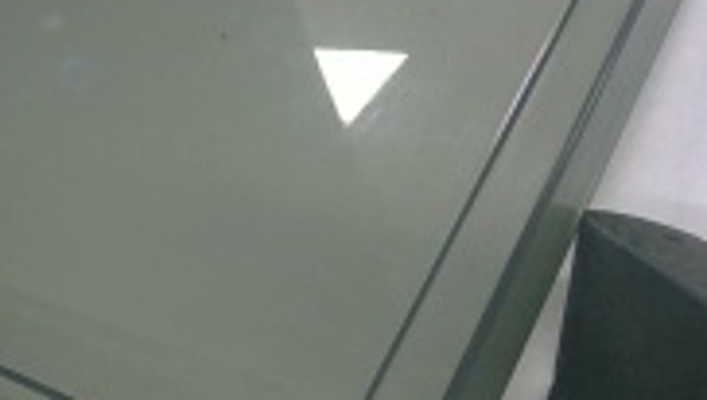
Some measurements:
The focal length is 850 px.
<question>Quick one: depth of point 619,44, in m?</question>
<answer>Around 0.133 m.</answer>
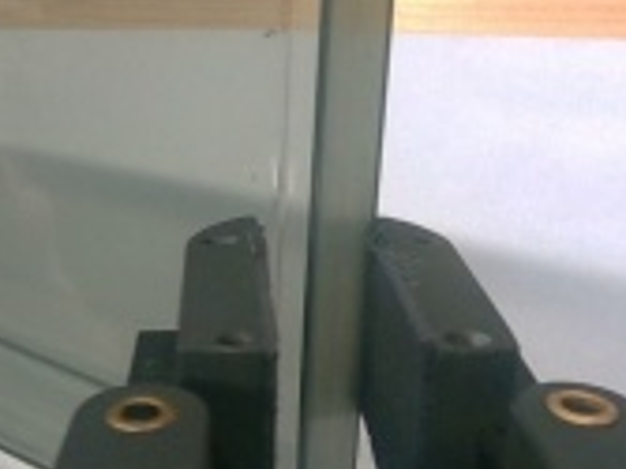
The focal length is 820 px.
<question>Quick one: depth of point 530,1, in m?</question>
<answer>Around 0.245 m.</answer>
